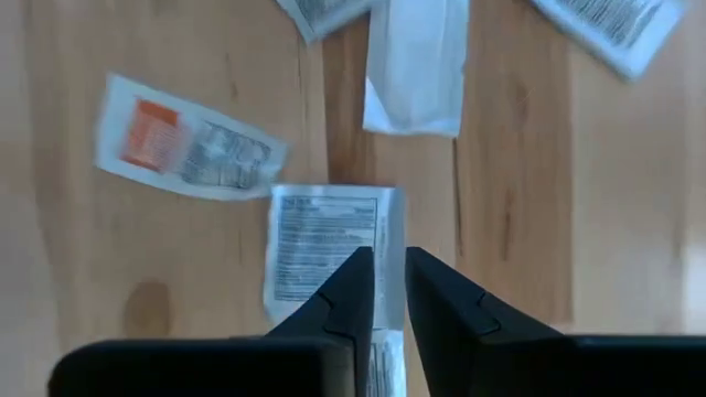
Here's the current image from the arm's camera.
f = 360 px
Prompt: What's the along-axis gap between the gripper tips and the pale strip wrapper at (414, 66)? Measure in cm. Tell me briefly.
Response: Looks like 3.6 centimetres.

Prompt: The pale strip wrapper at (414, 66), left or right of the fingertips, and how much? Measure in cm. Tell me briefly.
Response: Estimate: 0.8 centimetres right.

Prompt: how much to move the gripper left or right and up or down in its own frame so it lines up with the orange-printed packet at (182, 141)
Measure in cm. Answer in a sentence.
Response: The gripper should go 7.1 centimetres left and 3.1 centimetres up.

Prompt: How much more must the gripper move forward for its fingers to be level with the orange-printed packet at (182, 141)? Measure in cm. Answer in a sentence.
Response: The orange-printed packet at (182, 141) is 2.4 centimetres ahead.

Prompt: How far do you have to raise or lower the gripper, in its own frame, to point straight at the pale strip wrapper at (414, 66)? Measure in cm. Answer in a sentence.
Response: The up/down move of the end effector in its own frame that lines it up with the pale strip wrapper at (414, 66) is 5.5 centimetres up.

